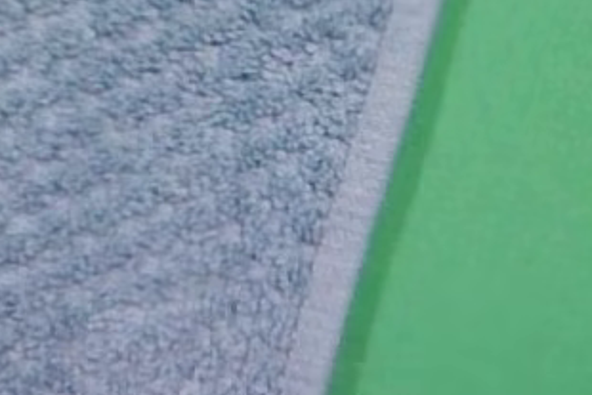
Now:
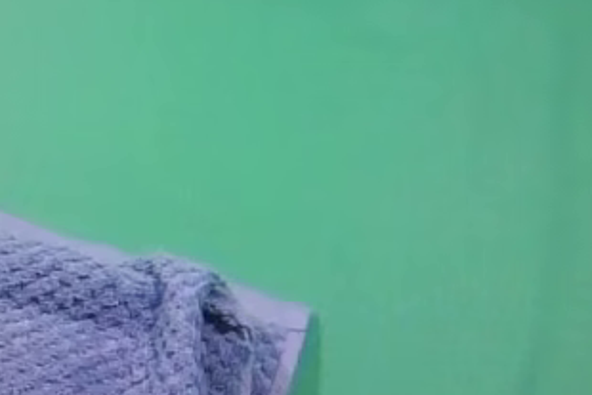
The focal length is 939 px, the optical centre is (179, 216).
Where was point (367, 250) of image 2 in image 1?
[563, 47]
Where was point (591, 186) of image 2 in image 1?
out of view
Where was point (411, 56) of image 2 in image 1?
out of view
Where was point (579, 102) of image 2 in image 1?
out of view
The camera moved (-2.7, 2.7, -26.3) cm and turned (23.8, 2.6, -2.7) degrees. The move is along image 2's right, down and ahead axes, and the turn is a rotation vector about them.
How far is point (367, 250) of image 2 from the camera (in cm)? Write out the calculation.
Same point in image 1: (563, 47)
Lens distortion: small
Without the rotation = (563, 47) rotated by (-23.8, -2.6, 2.7) degrees = (518, 460)
Parallax in y = 460 − 250 = 210 px
Pixels from centre = 460 − 216 = 244 px
Depth = (focal length × move down − pixels from centre × move ahead) ÷ parallax = (939 × 2.7 − 244 × (-26.3)) ÷ 210 = (2535.3 − (-6417.2)) ÷ 210 = 8952.5 ÷ 210 = 42.6 cm
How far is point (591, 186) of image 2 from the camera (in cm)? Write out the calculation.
Same point in image 1: out of view, so can't triangulate
Estimated depth ≈ 43.4 cm
